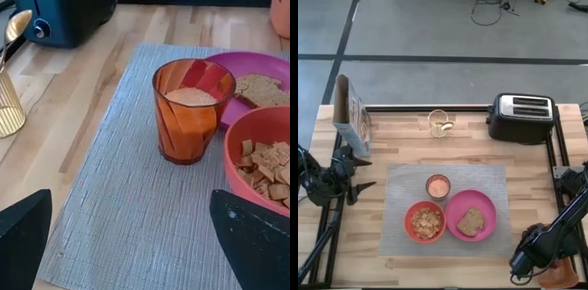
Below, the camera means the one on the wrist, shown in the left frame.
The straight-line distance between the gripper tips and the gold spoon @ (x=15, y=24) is 12.7in.
